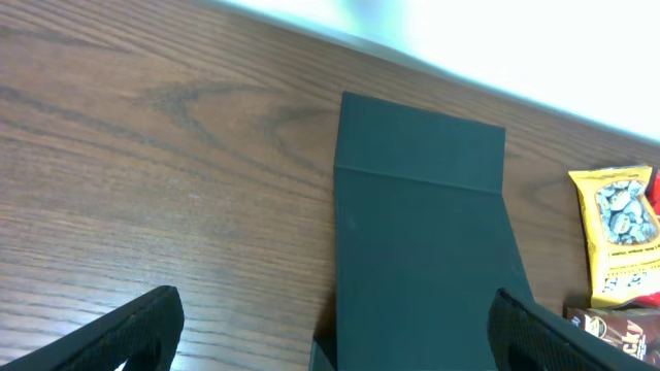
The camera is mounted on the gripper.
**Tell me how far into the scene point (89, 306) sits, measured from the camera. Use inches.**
10.7 inches

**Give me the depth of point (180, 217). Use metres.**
0.294 metres

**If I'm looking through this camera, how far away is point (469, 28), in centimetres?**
32.8 centimetres

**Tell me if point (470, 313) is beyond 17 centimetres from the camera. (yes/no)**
yes

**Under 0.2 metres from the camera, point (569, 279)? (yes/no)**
no

